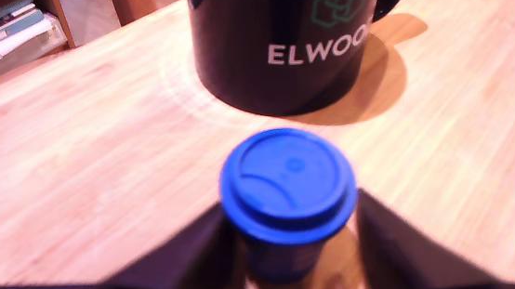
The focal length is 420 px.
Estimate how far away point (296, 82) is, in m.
0.168
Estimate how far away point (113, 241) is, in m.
0.138
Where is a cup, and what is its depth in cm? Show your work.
Position in the image: (288, 190)
Opposite edges: (235, 226), (352, 174)
Apparent size = √((352 - 235)² + (226 - 174)²) = 128 px
Real size ≈ 3.3 cm
Distance = focal length · real size / apparent size = 420 · 3.3 / 128 = 10.8 cm
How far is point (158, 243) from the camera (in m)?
0.138
